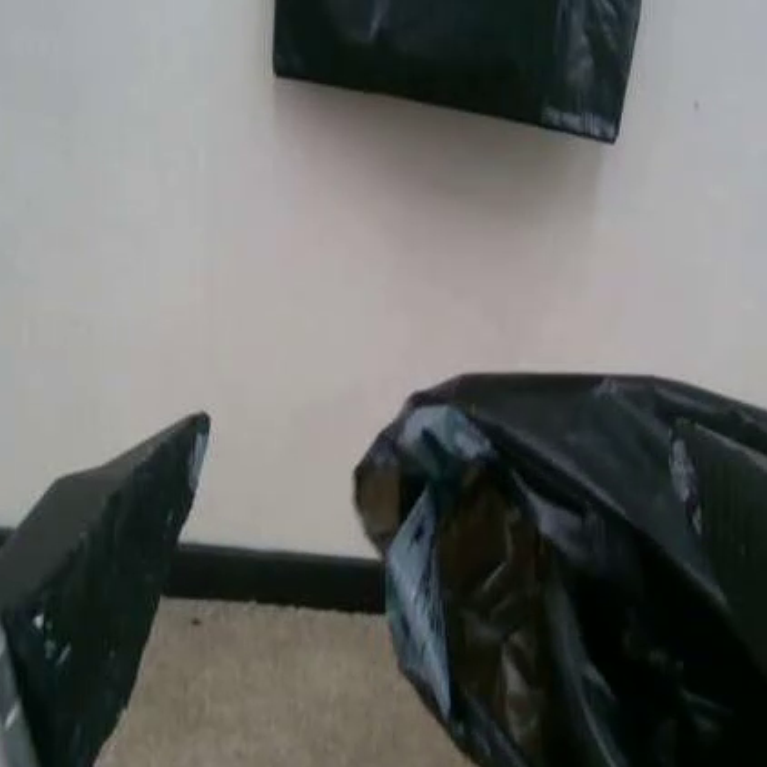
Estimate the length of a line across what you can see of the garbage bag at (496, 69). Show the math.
Physical size ≈ 29.6 cm
Edges: (275, 69), (629, 69)
Size in the image = 629 - 275 = 354 px
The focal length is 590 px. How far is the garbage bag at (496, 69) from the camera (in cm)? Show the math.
Depth = focal length · physical size / size in the image = 590 · 29.6 / 354 = 49.3 cm
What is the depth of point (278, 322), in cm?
56.5
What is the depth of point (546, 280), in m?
0.580
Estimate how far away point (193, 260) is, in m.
0.537
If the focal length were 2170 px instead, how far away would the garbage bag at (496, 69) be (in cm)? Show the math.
Depth = focal length · physical size / size in the image = 2170 · 29.6 / 354 = 181.4 cm
